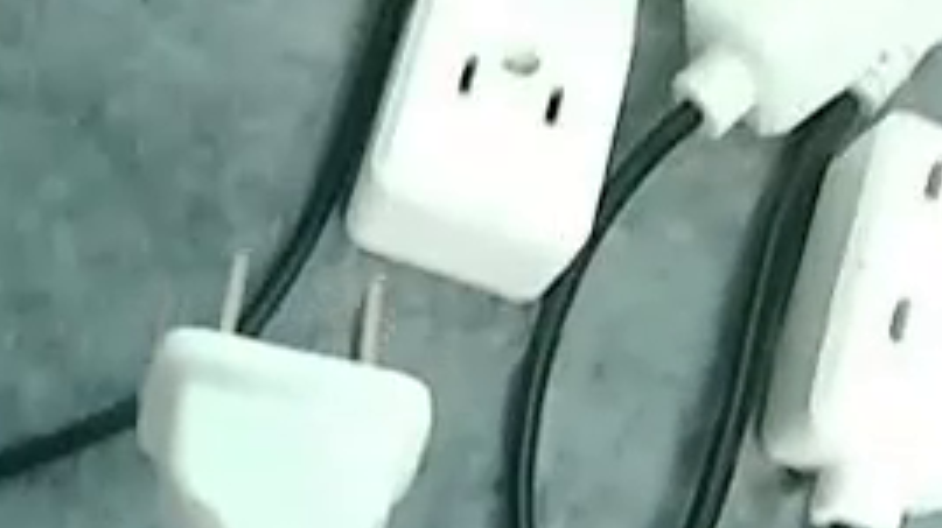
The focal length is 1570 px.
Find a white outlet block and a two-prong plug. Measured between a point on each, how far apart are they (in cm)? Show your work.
White outlet block: pixel (495, 103), depth: about 20.3 cm
Two-prong plug: pixel (281, 456), depth: about 13.5 cm
Offset in the image plane: about 5.0 cm
Depth offset = 20.3 - 13.5 = 6.8 cm
Total distance = sqrt(offset in the image plane^2 + depth offset^2) = sqrt(5.0^2 + 6.8^2) = 8.4 cm
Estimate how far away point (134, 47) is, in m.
0.216
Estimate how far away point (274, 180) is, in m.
0.214
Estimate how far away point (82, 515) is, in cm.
19.6
